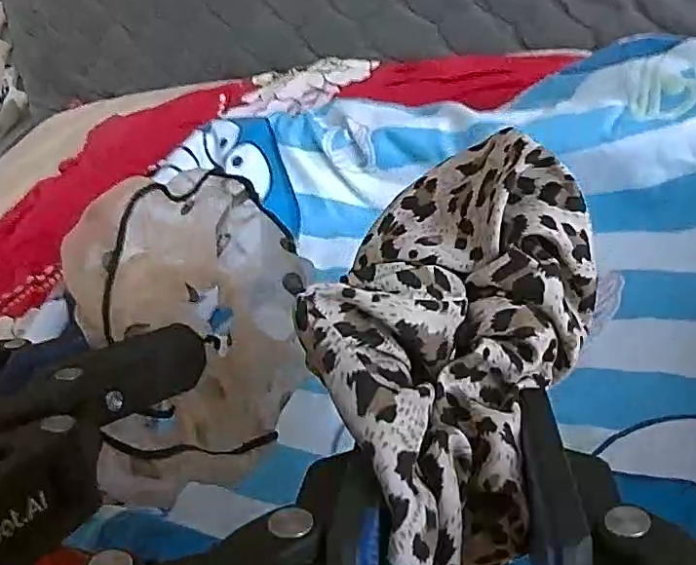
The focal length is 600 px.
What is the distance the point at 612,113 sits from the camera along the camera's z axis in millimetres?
217

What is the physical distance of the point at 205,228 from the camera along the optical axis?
170 millimetres

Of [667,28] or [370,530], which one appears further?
[667,28]

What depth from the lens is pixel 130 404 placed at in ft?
0.443

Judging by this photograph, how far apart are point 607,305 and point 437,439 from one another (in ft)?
0.442

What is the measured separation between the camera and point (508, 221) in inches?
4.85

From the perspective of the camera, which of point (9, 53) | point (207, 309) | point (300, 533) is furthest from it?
point (9, 53)

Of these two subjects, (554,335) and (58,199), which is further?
(58,199)

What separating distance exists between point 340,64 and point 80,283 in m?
0.332

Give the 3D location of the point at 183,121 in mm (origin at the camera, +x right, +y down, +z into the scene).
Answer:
(-131, -122, 442)

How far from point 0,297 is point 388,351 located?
319 mm

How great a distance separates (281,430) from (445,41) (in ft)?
1.316

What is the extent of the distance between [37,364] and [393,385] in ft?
0.331

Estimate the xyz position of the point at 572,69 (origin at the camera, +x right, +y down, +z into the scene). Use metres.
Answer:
(0.100, -0.098, 0.247)

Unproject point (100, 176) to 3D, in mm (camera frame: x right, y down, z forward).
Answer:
(-191, -76, 423)

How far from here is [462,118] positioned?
0.262 m

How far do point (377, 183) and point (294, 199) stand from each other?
45 millimetres

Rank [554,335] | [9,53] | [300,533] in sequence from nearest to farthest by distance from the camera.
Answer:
[300,533] → [554,335] → [9,53]

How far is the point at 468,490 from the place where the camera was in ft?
0.302

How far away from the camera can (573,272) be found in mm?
119

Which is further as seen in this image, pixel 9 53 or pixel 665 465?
pixel 9 53

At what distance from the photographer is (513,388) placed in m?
0.104

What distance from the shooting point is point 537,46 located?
442mm
